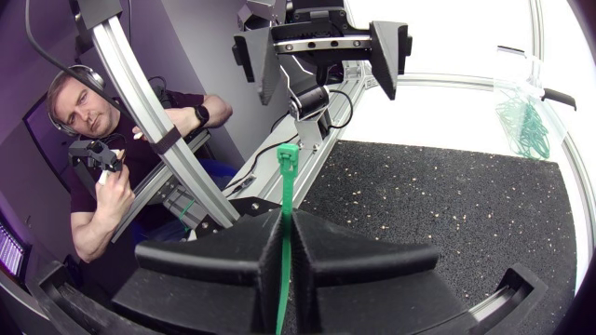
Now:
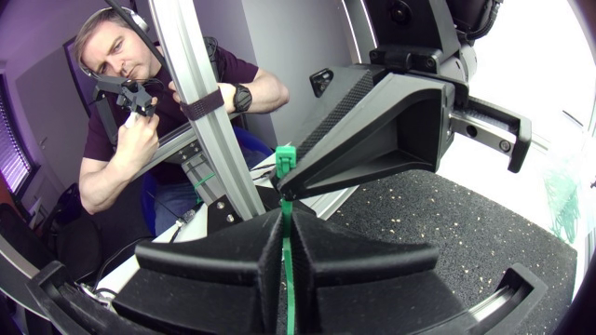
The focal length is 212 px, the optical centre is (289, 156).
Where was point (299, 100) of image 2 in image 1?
[254, 116]
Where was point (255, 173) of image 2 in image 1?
[227, 191]
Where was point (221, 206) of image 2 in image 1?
[205, 225]
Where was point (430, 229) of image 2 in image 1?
[390, 190]
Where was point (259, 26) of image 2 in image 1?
[199, 57]
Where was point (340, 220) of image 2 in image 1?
[308, 207]
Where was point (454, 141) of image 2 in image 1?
[399, 110]
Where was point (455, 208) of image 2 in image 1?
[410, 166]
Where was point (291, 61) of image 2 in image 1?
[238, 82]
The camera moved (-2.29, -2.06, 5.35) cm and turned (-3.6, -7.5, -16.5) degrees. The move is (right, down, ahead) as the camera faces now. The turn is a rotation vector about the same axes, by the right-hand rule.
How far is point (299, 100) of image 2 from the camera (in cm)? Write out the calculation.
Match in image 1: (254, 116)
Lens distortion: small
With the camera's turn undone = (254, 116) rotated by (3.6, 7.5, 16.5) degrees = (296, 98)
Shift in x = 296 - 299 = -3 px, too small to triangulate
Depth ≈ 163.6 cm
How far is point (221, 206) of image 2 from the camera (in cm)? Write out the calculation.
Match in image 1: (205, 225)
Lens distortion: too large to triangulate
Depth ≈ 34.7 cm
